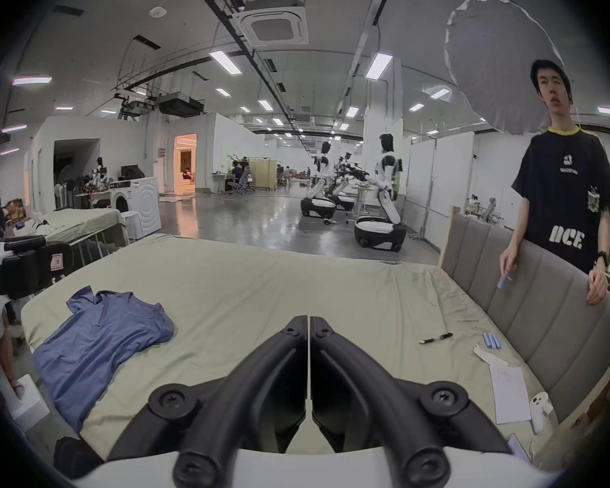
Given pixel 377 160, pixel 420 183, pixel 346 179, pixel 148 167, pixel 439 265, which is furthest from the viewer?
pixel 148 167

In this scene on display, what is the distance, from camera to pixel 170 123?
5.68 meters

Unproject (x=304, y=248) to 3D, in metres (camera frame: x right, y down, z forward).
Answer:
(-0.009, 0.063, 2.474)

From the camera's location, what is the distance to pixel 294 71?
555.3 centimetres

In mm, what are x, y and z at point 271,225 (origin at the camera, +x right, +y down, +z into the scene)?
(-583, -320, 3379)

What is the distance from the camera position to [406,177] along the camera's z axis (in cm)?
381.0

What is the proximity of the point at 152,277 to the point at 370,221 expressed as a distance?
256.6 cm

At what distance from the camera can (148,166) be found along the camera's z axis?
5470 mm

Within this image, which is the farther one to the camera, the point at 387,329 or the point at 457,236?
the point at 457,236

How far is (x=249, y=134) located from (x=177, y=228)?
20.978ft

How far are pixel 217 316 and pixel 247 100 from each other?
9061 mm

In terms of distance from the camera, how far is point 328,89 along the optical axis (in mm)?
6440

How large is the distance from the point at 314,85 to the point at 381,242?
7578 millimetres

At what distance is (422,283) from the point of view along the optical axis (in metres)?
0.83

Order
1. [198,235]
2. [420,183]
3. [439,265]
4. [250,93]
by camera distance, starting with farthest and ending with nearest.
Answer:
1. [250,93]
2. [420,183]
3. [198,235]
4. [439,265]

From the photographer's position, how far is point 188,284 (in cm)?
68.7

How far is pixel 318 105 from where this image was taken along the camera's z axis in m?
7.18

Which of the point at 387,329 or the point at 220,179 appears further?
the point at 220,179

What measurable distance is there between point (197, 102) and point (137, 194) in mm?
5759

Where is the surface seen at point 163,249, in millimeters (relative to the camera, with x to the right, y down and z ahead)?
(-831, 38, 955)

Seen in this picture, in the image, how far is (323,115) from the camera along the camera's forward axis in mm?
7350

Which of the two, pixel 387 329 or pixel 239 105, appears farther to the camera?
pixel 239 105

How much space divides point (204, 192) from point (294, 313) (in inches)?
298.42
